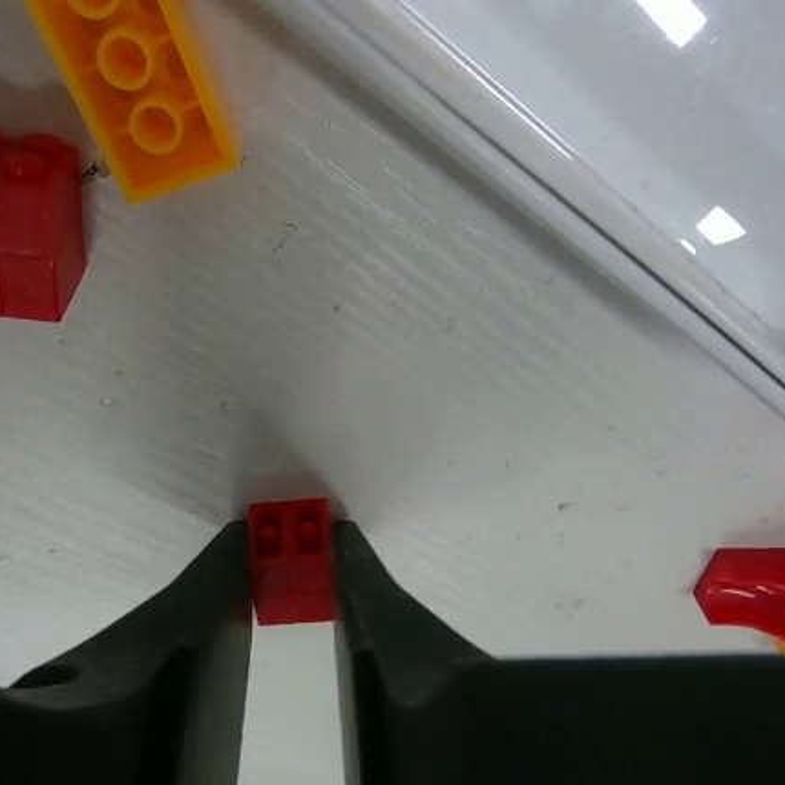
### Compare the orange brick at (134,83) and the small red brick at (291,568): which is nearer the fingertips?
The small red brick

